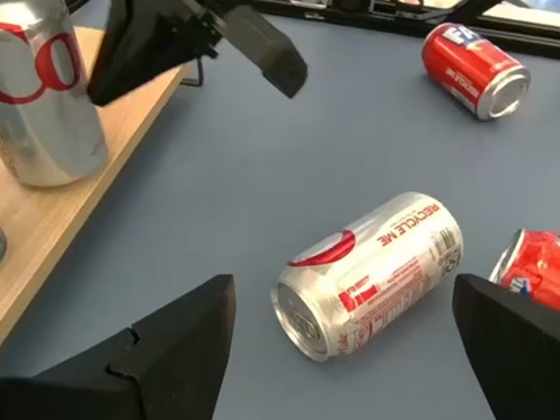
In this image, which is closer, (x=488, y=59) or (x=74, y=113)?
(x=74, y=113)

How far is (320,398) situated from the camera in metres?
0.24

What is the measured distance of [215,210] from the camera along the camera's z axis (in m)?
0.34

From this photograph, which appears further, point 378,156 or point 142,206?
point 378,156

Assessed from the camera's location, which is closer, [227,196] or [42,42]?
[42,42]

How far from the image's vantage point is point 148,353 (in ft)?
0.21

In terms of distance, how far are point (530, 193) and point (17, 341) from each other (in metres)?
0.41

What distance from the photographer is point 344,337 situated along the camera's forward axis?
22.5 centimetres

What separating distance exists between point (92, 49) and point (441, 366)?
0.41 metres

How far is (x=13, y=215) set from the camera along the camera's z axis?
0.882ft

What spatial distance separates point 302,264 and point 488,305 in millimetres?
156

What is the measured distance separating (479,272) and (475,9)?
440 mm

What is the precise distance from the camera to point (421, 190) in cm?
36.9

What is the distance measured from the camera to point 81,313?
0.908 ft

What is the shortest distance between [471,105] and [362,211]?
19.7 cm

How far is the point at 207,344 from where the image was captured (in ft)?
0.28

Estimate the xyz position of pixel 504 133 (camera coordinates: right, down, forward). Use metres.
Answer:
(0.239, -0.082, 0.438)

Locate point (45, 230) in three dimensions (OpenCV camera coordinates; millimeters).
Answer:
(-141, 12, 263)

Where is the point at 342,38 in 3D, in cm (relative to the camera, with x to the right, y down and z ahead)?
(8.6, -23.1, 57.2)

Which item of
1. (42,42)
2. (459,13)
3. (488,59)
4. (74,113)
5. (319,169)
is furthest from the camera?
(459,13)

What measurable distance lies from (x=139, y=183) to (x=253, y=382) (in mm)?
197

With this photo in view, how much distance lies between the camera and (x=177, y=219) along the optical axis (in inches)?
13.16

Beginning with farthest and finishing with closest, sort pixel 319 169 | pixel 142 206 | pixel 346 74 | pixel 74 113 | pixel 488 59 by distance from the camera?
pixel 346 74 > pixel 488 59 > pixel 319 169 > pixel 142 206 > pixel 74 113
